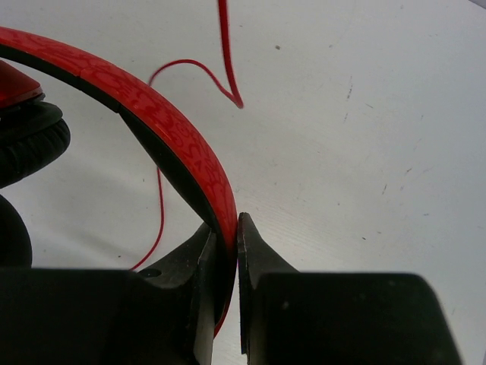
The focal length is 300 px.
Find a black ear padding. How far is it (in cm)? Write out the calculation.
Pixel: (34, 133)
Edges: (14, 112), (39, 169)
Span in pixels = √((39 − 14)² + (169 − 112)²) = 62 px
Real span ≈ 2.3 cm
Depth = focal length × real span / span in pixels = 300 × 2.3 / 62 = 11.1 cm
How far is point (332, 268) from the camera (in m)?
0.355
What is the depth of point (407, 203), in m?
0.378
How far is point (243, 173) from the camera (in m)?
0.359
